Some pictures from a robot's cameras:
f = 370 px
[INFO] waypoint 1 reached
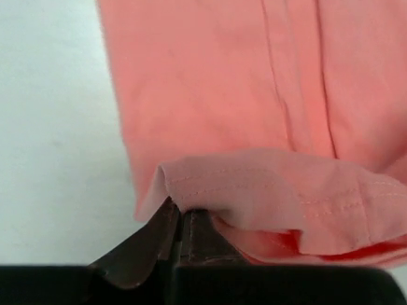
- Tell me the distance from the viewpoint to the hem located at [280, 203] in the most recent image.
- 6.0 in from the camera.
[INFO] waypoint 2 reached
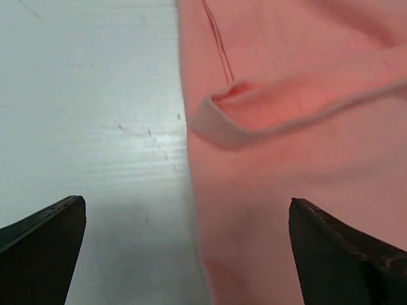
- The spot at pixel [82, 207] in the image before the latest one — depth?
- It's roughly 8.8 in from the lens.
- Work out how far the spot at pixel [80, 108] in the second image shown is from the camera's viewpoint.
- Close to 8.8 in.
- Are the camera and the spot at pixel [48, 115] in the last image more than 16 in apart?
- no
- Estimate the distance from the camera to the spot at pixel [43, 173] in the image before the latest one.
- Close to 8.7 in.
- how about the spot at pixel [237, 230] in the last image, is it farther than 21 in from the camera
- no
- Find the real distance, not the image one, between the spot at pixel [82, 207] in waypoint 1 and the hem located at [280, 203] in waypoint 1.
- roughly 5.1 in
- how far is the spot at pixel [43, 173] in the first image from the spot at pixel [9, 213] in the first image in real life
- Straight line: 1.3 in.
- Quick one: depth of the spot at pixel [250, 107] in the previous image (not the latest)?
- 8.6 in.
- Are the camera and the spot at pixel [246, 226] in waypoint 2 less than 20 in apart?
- yes
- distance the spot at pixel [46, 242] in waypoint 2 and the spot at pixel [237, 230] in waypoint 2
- 5.1 in or so.
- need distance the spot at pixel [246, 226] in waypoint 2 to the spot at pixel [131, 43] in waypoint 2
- About 5.2 in apart.
